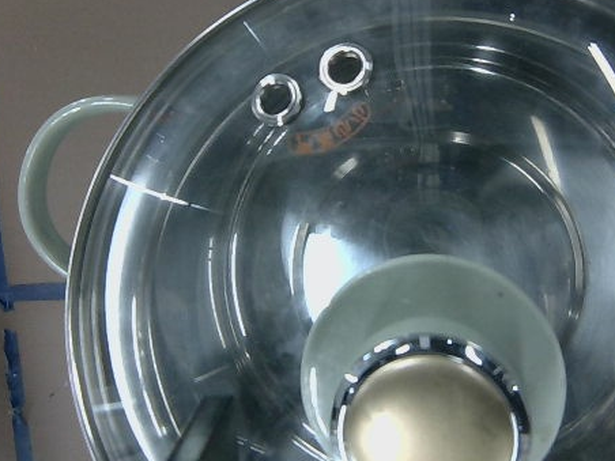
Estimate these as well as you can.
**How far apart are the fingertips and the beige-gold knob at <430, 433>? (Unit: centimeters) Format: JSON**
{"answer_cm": 2.2}

